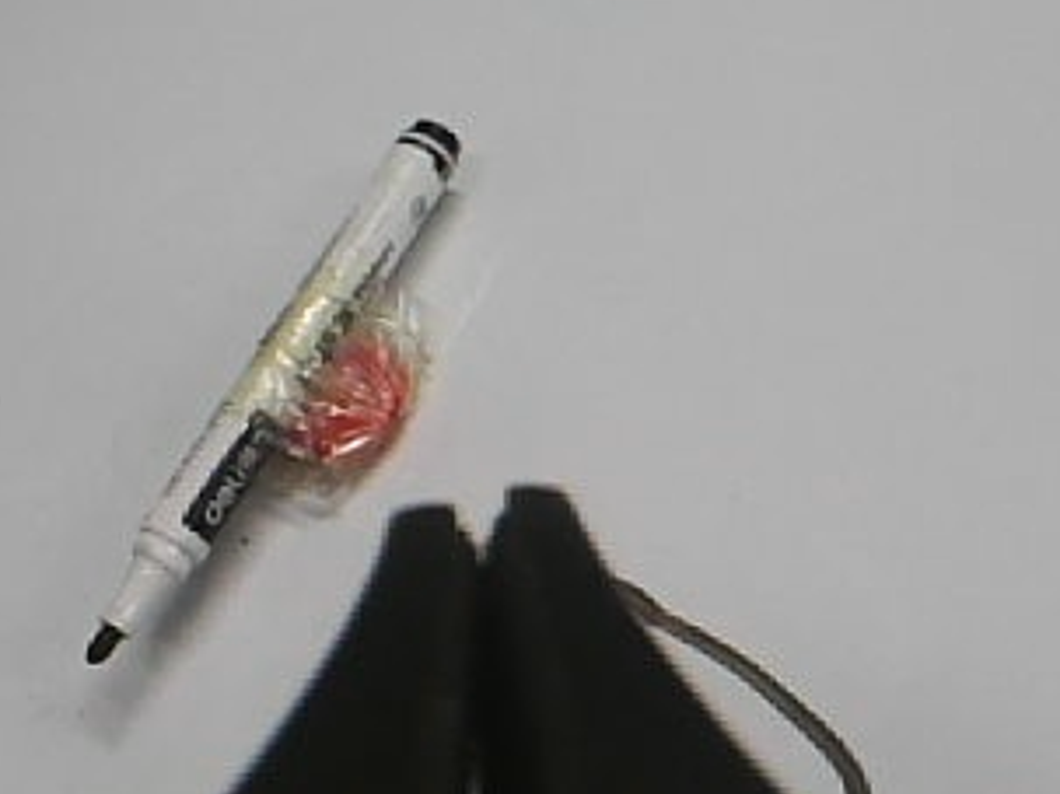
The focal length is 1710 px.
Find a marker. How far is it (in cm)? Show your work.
Location: (176, 536)
Edge pixels: (94, 662), (443, 129)
Size in the image = sqrt((443 - 94)**2 + (662 - 129)**2) = 637 px
Real size ~ 13.7 cm
Distance = focal length * real size / size in the image = 1710 * 13.7 / 637 = 36.8 cm
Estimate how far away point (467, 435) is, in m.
0.366
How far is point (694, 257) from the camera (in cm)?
37.2
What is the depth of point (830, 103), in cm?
38.5
